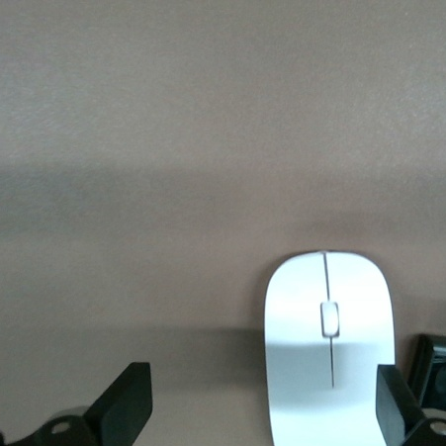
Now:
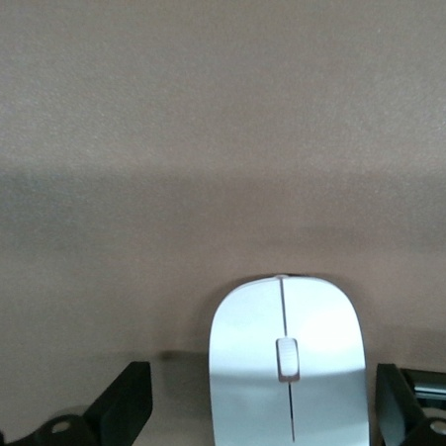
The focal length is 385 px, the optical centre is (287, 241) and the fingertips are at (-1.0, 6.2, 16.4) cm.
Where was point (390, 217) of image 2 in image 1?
[415, 203]
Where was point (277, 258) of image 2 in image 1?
[319, 237]
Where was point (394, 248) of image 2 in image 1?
[418, 230]
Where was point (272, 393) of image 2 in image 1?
[316, 347]
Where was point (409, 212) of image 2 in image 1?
[432, 200]
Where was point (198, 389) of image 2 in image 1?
[250, 347]
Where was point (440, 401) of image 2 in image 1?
out of view
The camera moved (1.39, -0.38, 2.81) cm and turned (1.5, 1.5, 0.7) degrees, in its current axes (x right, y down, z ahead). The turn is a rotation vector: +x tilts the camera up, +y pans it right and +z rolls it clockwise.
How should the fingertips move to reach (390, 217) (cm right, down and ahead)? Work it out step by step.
In image 1: (415, 203)
Lens distortion: small, but the parallax is too slight for a reliable depth
Depth by eye ≈ 14.7 cm
Right of the camera = (x - centre x) · depth / focal length = (390 - 287) · 14.7 / 385 = 3.9 cm
Down from the camera = (y - centre y) · depth / focal length = (217 - 241) · 14.7 / 385 = -0.9 cm
From the fingertips = (right, down, depth) - fingertips = (3.9, -0.9, 14.7) - (-1.0, 6.2, 16.4) = (4.9, -7.1, -1.7) cm
If I closed now, would that point be between the fingertips? no
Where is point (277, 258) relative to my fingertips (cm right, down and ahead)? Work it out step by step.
In image 1: (319, 237)
Lens distortion: small
Without the rotation = (319, 237) rotated by (-1.5, -1.5, -0.7) degrees = (309, 247)
Disparity in x = 309 - 277 = 32 px
Pixels from centre = 309 - 287 = 22 px
Depth = (focal length · move right - pixels from centre · move ahead) / disparity = (385 · 1.39 - 22 · 2.81) / 32 = (535.15 - 61.82) / 32 = 473.33 / 32 = 14.8 cm
Right of the camera = (x - centre x) · depth / focal length = (277 - 287) · 14.8 / 385 = -0.4 cm
Down from the camera = (y - centre y) · depth / focal length = (258 - 241) · 14.8 / 385 = 0.7 cm
From the fingertips = (right, down, depth) - fingertips = (-0.4, 0.7, 14.8) - (-1.0, 6.2, 16.4) = (0.6, -5.5, -1.6) cm
If I closed now, would that point be between the fingertips? no
